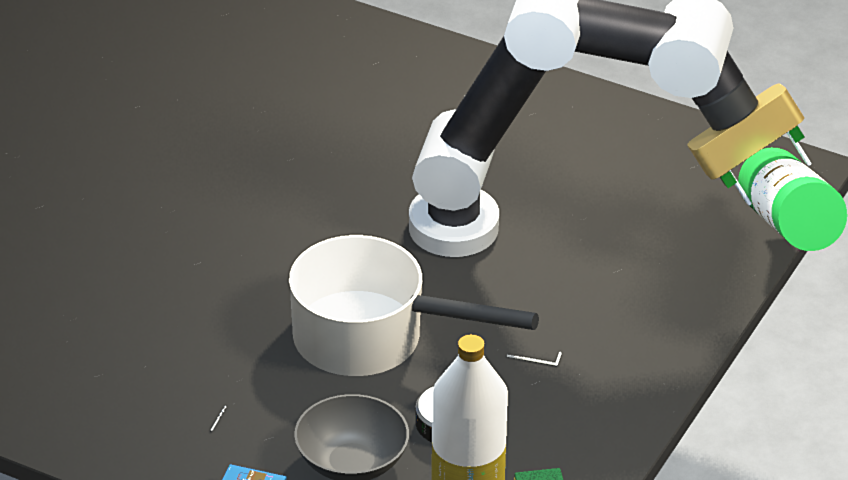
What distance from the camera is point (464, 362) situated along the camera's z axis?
384.4cm

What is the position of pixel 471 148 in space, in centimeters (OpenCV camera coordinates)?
(6.2, -12.0, 433.9)

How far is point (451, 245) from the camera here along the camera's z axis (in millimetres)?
4420

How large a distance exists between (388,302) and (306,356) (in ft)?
0.497

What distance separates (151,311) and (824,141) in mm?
1663

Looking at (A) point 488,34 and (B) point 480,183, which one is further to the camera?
(A) point 488,34

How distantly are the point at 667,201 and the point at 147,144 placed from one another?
0.727 meters

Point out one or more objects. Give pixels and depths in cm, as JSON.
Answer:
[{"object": "pot", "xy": [370, 306], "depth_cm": 435.5}]

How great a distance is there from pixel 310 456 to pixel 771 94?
759 mm

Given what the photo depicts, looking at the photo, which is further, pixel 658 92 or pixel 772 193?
pixel 658 92

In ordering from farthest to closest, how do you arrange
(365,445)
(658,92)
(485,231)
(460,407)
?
(658,92)
(485,231)
(365,445)
(460,407)

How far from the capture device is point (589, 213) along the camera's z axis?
4511mm

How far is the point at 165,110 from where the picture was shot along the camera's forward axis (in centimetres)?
467.6

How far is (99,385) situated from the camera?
13.911ft

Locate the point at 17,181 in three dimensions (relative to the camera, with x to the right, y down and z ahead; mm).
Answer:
(-558, -80, 4553)

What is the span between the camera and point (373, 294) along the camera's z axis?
14.347 ft

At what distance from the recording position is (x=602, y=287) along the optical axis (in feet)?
14.415

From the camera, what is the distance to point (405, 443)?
4.094 m
